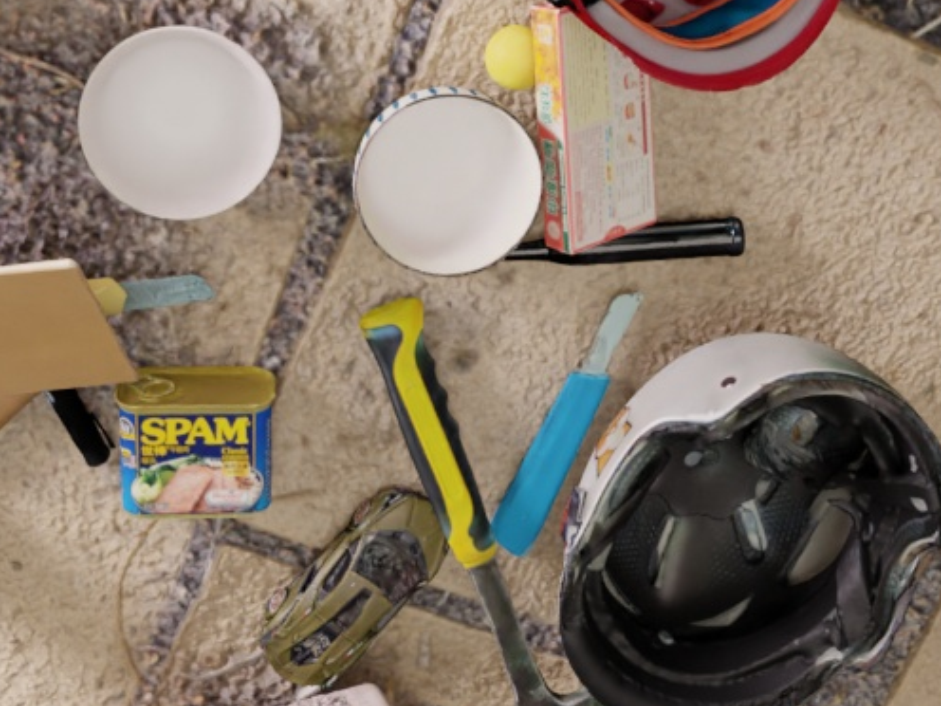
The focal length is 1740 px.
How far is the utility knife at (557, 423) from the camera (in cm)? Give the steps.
Edge pixels: (638, 293), (502, 550)
Actual size across the view ~ 19.4 cm
Size in pixels = sqrt((638 - 502)**2 + (550 - 293)**2) = 291 px
Depth = focal length * actual size / size in pixels = 1740 * 19.4 / 291 = 116.0 cm
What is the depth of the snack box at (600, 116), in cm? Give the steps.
Edge pixels: (565, 11), (579, 253)
Actual size across the view ~ 15.1 cm
Size in pixels = sqrt((579 - 565)**2 + (253 - 11)**2) = 242 px
Depth = focal length * actual size / size in pixels = 1740 * 15.1 / 242 = 108.6 cm
